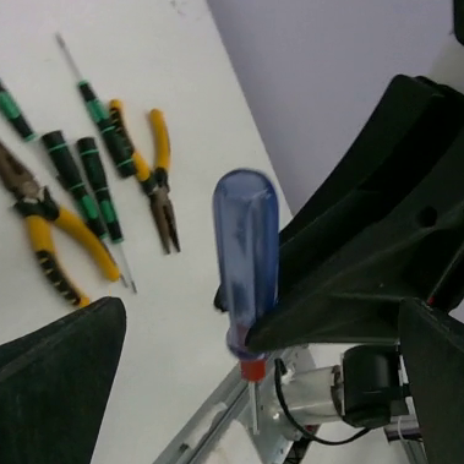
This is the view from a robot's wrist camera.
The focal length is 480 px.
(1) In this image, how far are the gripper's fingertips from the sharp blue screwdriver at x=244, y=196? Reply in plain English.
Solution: Around 0.035 m, I'd say.
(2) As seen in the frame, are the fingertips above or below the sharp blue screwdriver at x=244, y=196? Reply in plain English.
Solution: The fingertips appear below the sharp blue screwdriver at x=244, y=196 in the frame.
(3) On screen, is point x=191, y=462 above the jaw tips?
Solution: No.
